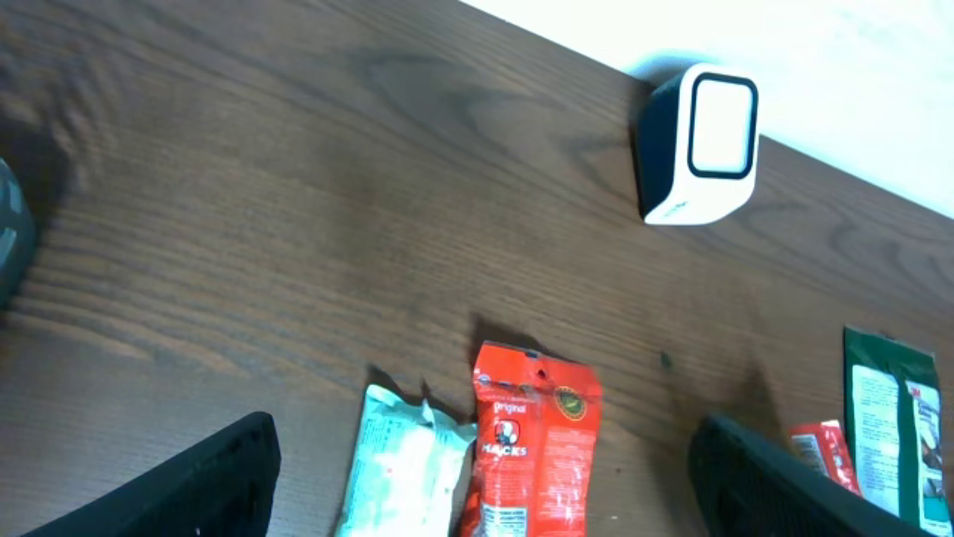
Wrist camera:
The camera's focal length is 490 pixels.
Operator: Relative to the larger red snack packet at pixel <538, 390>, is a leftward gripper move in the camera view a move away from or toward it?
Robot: away from
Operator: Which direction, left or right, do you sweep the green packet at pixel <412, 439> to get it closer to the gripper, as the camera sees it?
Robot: right
